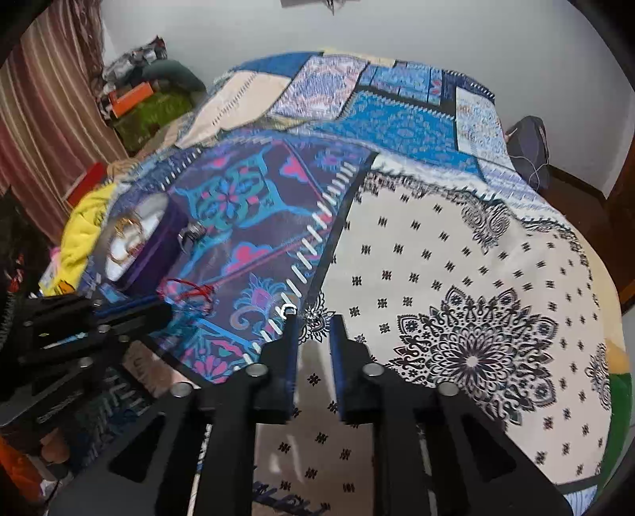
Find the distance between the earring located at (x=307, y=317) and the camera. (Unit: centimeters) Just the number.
15.8

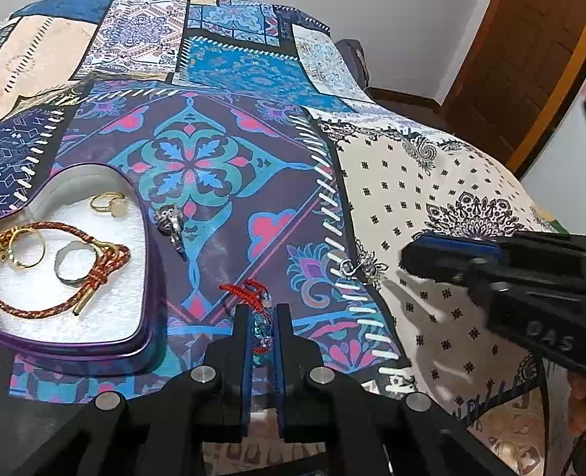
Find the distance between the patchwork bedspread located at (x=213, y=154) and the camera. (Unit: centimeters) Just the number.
18.7

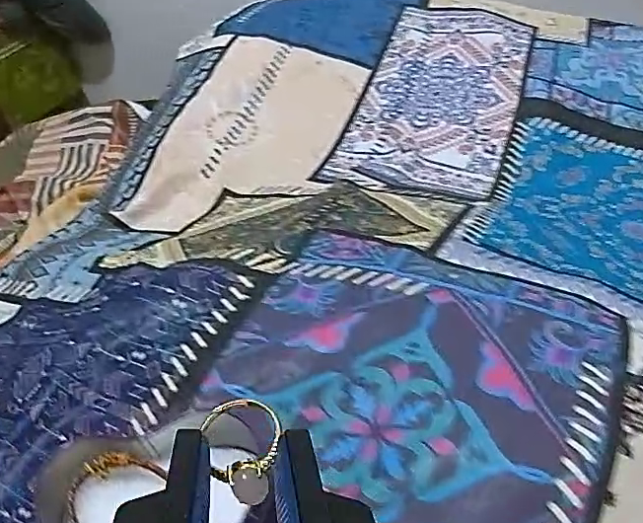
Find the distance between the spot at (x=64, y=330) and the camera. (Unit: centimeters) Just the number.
35.2

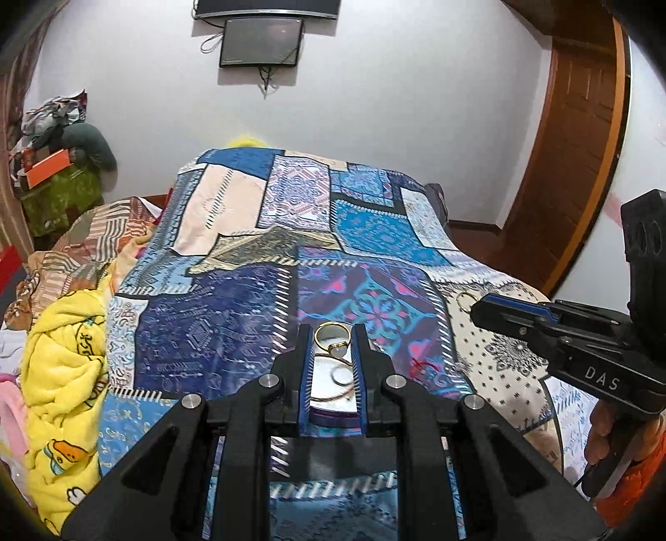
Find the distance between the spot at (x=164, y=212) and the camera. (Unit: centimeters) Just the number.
48.1

